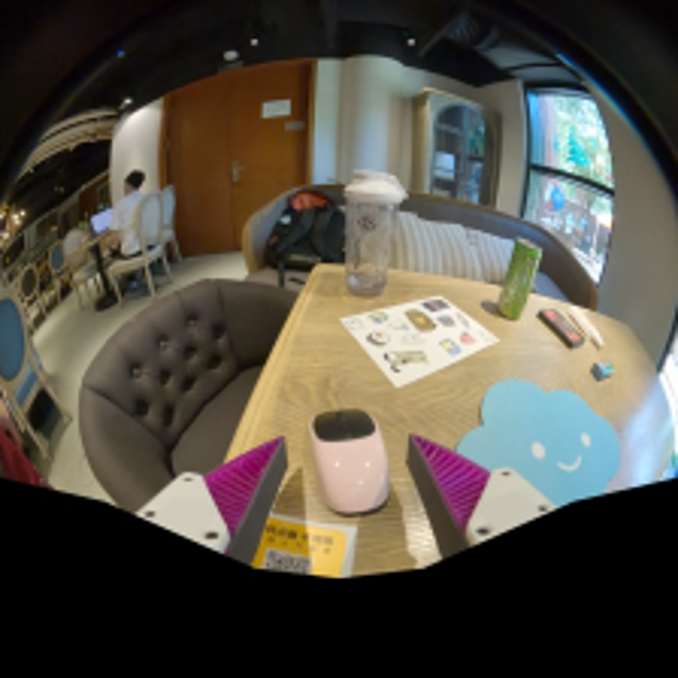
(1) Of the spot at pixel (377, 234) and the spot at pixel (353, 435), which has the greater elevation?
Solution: The spot at pixel (377, 234).
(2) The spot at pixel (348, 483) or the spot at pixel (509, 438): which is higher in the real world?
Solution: The spot at pixel (348, 483).
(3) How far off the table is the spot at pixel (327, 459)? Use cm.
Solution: 3.0 centimeters.
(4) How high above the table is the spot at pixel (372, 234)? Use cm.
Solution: 11.9 centimeters.
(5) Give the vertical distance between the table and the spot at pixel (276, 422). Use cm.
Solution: 0.0 centimeters.
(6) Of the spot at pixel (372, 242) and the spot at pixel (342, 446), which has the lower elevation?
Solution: The spot at pixel (342, 446).
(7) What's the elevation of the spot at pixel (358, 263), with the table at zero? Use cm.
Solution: 6.6 centimeters.
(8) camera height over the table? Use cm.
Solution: 22.5 centimeters.
